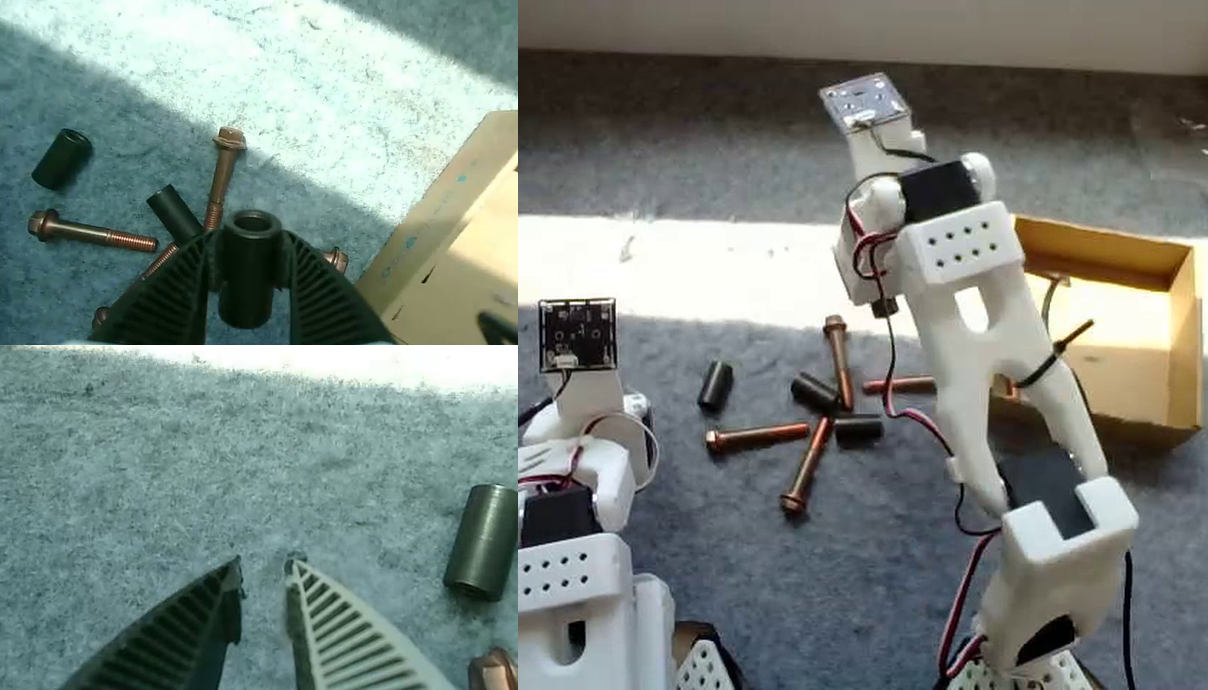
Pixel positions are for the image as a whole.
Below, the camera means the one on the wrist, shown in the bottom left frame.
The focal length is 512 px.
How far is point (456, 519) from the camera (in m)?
0.176
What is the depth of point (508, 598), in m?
0.166
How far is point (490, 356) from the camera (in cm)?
19.3
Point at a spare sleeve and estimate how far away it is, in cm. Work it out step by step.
Pixel: (486, 541)
Opposite edges: (470, 596), (501, 485)
Apparent span = sqrt((501 - 470)^2 + (596 - 485)^2) = 115 px
True span ≈ 3.7 cm
Distance = focal length * true span / apparent span = 512 * 3.7 / 115 = 16.5 cm
